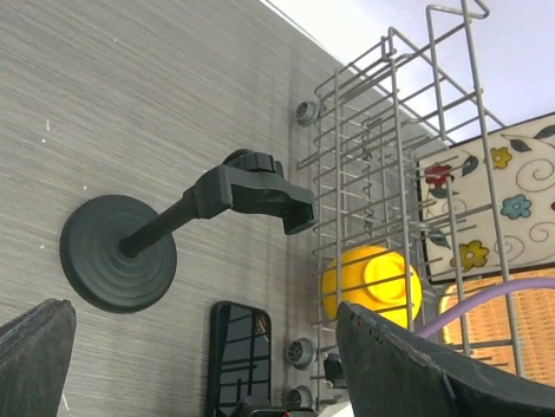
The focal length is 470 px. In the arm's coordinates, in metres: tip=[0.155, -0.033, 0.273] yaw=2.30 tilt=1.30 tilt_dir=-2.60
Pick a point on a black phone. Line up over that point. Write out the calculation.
Black phone: at (241, 327)
Going straight down, the gripper lands at: (9, 380)
Gap right in the image ≈ 0.219 m
Gap up in the image ≈ 0.066 m
Image right, in the arm's axes = (cos(yaw), sin(yaw)) = (cos(2.30), sin(2.30)) = (-0.666, 0.746)
Image up, in the arm's axes = (-sin(yaw), cos(yaw)) = (-0.746, -0.666)
Move = gap right × image right + gap up × image up = 0.219 × (-0.666, 0.746) + 0.066 × (-0.746, -0.666) = (-0.195, 0.119) m
Goal = tip + move = (0.155, -0.033) + (-0.195, 0.119) = (-0.040, 0.086) m
Distance to move = √((-0.195)² + 0.119²) = 0.228 m
Lined up before the move (within 0.02 m)? 0.228 ≥ 0.02, so no
